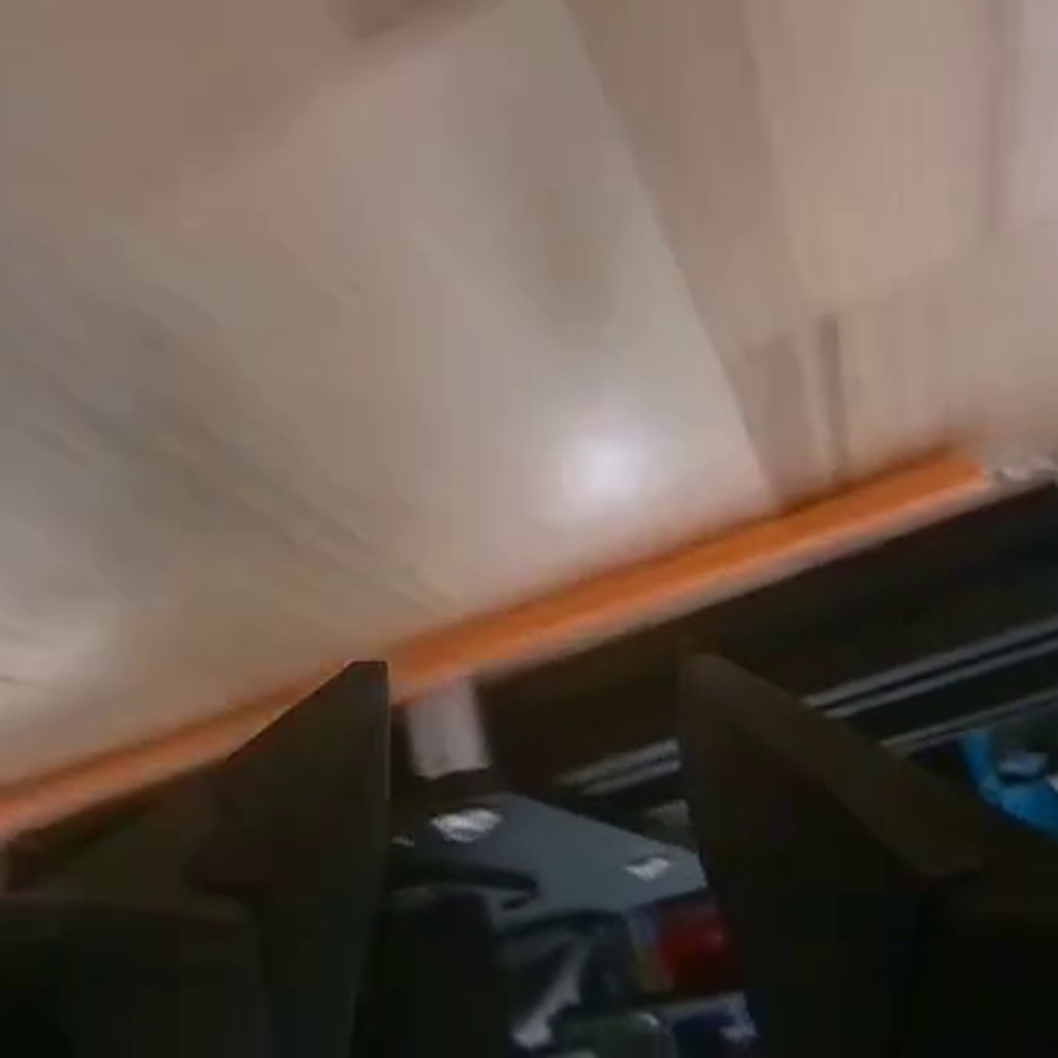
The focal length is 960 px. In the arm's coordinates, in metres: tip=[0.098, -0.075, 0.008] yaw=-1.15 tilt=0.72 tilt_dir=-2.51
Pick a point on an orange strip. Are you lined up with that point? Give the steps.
Orange strip: pixel (697, 574)
Spot straight below the gripper: (500, 504)
Gap right in the picture ≈ 0.031 m
Gap up in the picture ≈ -0.024 m
Picture right, in the arm's axes = (cos(yaw), sin(yaw)) = (cos(-1.15), sin(-1.15)) = (0.408, -0.913)
Picture up, in the arm's axes = (-sin(yaw), cos(yaw)) = (0.913, 0.408)
Move = gap right · picture right + gap up · picture up = 0.031 · (0.408, -0.913) + (-0.024) · (0.913, 0.408) = (-0.009, -0.038) m
Target = tip + move = (0.098, -0.075) + (-0.009, -0.038) = (0.089, -0.113) m
Distance to move = √((-0.009)² + (-0.038)²) = 0.039 m
Lined up (within 0.02 m)? 0.039 ≥ 0.02, so no
